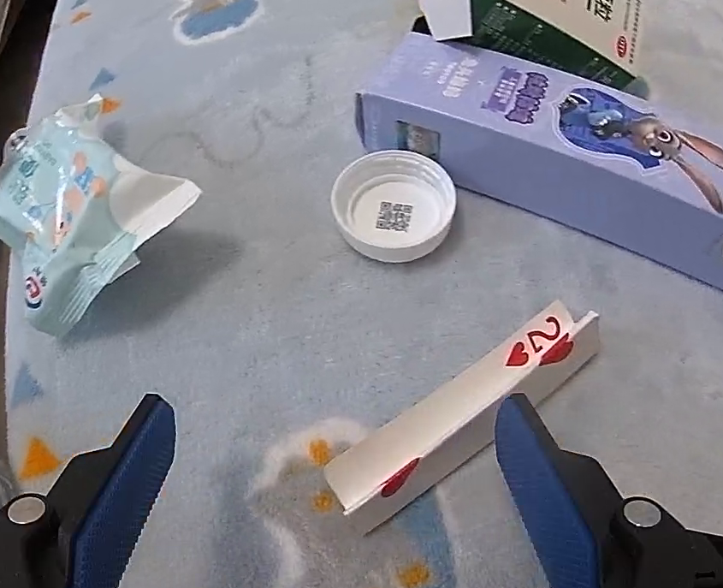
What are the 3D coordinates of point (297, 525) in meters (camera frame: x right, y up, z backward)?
(-0.017, -0.062, -0.130)

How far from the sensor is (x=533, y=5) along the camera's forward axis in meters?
0.159

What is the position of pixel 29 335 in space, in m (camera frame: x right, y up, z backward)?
(-0.121, -0.016, -0.165)

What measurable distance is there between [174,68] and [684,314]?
0.810ft

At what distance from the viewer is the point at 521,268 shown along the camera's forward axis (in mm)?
163

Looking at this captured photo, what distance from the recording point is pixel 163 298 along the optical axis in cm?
16.9

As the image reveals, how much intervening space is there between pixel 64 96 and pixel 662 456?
1.011ft

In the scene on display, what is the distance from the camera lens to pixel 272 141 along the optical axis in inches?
7.90

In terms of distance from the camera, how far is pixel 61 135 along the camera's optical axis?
0.162 meters

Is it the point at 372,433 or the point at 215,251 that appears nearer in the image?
the point at 372,433

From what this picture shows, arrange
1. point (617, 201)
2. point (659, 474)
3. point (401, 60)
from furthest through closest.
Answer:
point (401, 60) > point (617, 201) > point (659, 474)

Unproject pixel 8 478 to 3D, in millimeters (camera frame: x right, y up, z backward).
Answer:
(-115, -62, -137)

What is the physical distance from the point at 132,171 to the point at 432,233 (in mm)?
96

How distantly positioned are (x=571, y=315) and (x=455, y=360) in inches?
1.55

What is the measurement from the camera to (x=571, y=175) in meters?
0.150

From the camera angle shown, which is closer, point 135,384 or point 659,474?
point 659,474

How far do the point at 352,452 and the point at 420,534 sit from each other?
2.9 centimetres

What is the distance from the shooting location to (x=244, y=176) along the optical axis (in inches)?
7.56

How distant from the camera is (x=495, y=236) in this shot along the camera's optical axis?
170 millimetres

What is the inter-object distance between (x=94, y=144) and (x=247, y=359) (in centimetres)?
8.9

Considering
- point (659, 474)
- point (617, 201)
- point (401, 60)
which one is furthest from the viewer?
point (401, 60)

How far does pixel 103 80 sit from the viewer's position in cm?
23.9

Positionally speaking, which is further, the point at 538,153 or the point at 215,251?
the point at 215,251
